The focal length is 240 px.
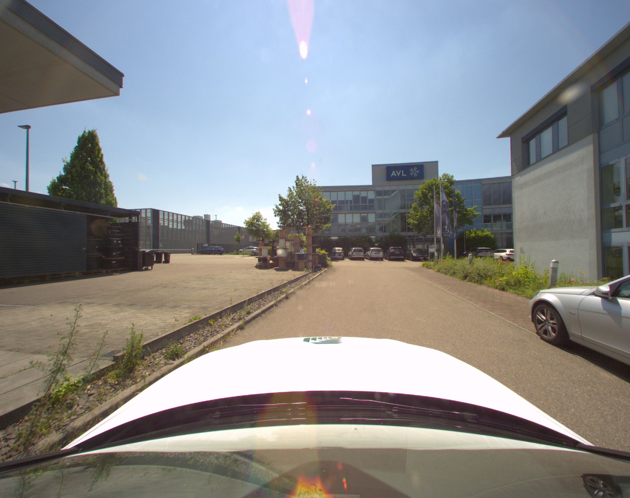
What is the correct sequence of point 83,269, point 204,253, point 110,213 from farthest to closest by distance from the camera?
point 204,253
point 110,213
point 83,269

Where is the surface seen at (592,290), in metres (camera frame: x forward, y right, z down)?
(2.97, 3.44, 0.54)

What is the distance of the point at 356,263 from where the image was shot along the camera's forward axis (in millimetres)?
23400

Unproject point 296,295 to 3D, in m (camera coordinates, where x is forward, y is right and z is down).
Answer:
(7.91, -0.77, 1.60)

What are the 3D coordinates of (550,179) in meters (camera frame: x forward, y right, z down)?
(12.25, 12.00, -3.51)

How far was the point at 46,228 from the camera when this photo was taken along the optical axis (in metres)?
10.1

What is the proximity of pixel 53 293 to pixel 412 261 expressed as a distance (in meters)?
26.8

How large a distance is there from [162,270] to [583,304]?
18.2m

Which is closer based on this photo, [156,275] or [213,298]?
[213,298]

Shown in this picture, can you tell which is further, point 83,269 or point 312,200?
point 312,200

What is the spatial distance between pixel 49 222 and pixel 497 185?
45.3 m

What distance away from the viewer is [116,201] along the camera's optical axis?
58.4ft

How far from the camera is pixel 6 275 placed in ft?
29.0

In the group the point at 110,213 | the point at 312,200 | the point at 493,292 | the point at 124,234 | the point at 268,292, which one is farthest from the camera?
the point at 312,200

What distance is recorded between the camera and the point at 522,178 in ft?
47.5

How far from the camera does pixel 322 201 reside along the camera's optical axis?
27.8m

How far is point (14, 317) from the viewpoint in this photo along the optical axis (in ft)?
15.4

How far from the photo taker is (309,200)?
27.5 meters

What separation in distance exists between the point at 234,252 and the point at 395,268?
38977mm

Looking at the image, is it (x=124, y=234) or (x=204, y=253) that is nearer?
(x=124, y=234)

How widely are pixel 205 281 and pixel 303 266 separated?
6559mm

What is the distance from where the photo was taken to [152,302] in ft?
20.0

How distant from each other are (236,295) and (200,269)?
33.9 ft
